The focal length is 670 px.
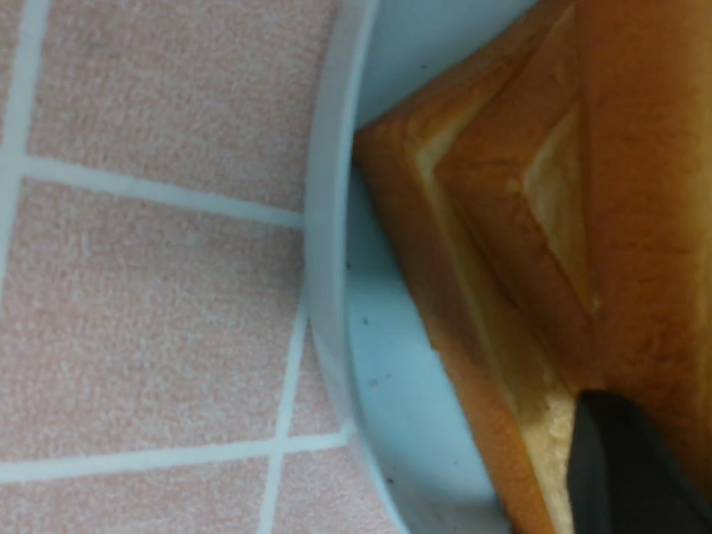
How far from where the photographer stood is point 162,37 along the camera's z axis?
9.5 cm

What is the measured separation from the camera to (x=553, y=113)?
97 millimetres

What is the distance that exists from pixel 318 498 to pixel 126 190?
0.218 feet

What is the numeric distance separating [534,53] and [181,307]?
6.9 centimetres

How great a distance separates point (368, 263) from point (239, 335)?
0.027m

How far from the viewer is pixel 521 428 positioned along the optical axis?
0.122 meters

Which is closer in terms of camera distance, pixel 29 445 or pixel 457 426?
pixel 29 445

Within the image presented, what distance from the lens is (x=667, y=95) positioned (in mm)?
87

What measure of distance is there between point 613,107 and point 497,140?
1.7 cm

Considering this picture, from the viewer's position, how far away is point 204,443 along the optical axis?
108 mm

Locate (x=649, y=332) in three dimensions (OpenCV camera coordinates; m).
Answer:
(0.043, 0.010, 0.096)

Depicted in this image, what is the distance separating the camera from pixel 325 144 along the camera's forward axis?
10.4 centimetres

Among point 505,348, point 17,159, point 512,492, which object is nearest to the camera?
point 17,159

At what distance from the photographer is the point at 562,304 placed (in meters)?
0.105

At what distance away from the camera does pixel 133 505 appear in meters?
0.101

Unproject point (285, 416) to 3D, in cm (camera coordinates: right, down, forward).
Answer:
(-1.2, 2.6, 11.8)

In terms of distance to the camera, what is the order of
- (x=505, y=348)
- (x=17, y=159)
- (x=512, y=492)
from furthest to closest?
(x=512, y=492) > (x=505, y=348) > (x=17, y=159)

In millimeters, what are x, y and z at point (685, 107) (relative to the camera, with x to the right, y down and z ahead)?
(43, -21, 86)

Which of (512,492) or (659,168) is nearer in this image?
(659,168)

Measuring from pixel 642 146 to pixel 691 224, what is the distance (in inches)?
0.49

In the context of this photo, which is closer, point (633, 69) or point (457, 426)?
point (633, 69)

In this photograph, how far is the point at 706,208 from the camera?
0.289 feet
